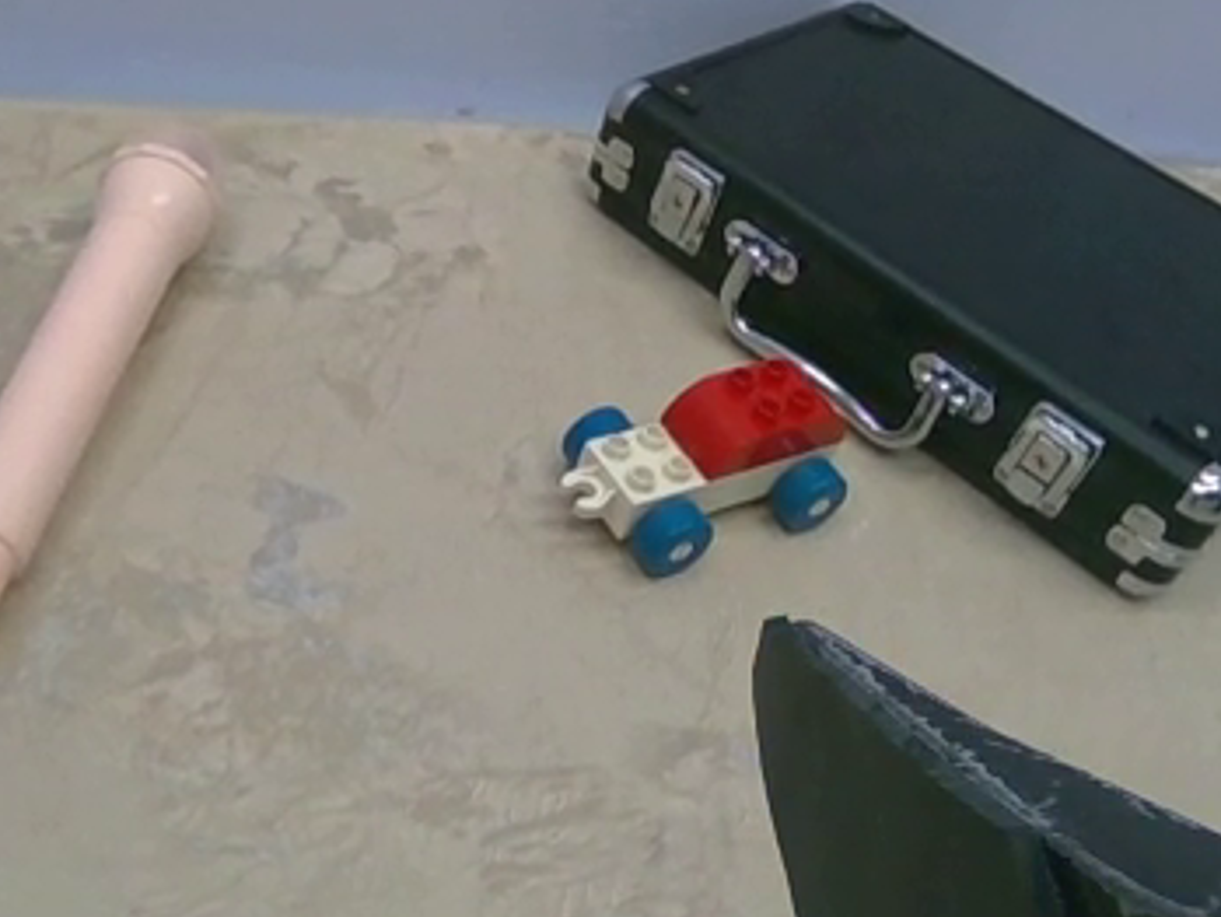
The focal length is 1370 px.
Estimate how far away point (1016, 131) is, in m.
0.632
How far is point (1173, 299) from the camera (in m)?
0.553
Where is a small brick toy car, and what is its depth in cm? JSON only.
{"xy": [746, 432], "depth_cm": 47.4}
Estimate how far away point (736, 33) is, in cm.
70.5
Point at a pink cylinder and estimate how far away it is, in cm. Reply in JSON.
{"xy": [155, 197], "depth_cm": 51.5}
